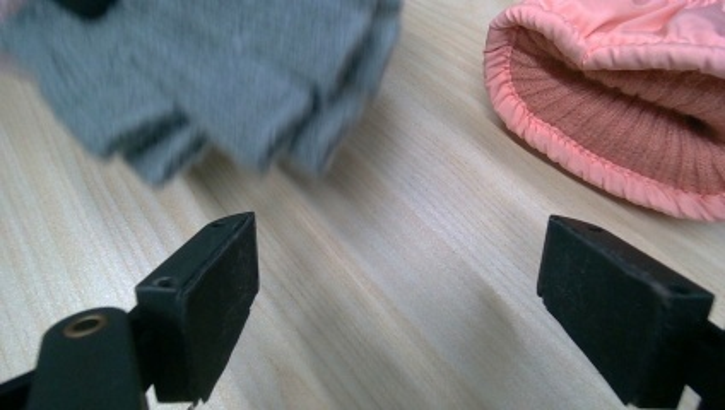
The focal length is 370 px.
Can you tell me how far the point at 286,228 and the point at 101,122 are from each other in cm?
6.3

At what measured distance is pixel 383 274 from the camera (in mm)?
124

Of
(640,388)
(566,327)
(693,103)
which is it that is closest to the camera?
(640,388)

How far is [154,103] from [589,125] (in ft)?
0.45

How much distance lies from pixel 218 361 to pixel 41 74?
0.313 ft

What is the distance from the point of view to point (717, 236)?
0.12 m

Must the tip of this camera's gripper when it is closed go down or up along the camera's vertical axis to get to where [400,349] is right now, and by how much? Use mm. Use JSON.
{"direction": "down", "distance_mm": 38}

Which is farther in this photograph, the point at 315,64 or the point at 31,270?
the point at 31,270

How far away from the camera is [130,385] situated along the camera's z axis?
4.6 centimetres

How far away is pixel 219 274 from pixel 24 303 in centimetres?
10.1

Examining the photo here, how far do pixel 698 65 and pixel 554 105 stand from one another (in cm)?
3.9

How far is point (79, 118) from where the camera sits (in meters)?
0.10

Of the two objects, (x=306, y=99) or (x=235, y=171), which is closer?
(x=306, y=99)

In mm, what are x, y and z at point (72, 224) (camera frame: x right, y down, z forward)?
(-107, 7, 136)

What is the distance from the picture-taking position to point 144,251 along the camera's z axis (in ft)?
0.43

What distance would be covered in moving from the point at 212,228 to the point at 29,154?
0.13 meters

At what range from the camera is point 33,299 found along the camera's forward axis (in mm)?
123

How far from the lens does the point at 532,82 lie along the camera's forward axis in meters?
0.13

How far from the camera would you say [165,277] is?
0.06m

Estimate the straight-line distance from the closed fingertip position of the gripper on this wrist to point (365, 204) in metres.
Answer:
0.03

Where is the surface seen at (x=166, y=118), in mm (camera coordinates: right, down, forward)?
(-53, -23, 100)

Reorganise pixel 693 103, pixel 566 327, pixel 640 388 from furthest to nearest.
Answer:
pixel 693 103
pixel 566 327
pixel 640 388

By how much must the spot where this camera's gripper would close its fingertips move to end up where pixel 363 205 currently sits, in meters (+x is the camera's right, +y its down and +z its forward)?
(-0.008, -0.006, 0.024)

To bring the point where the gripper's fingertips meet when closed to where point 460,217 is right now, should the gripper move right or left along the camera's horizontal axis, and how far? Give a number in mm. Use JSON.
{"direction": "right", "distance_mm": 26}

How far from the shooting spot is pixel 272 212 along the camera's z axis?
0.446 feet

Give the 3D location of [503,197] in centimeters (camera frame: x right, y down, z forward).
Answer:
(5.2, -0.3, 13.6)

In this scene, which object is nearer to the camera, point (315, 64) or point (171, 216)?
point (315, 64)
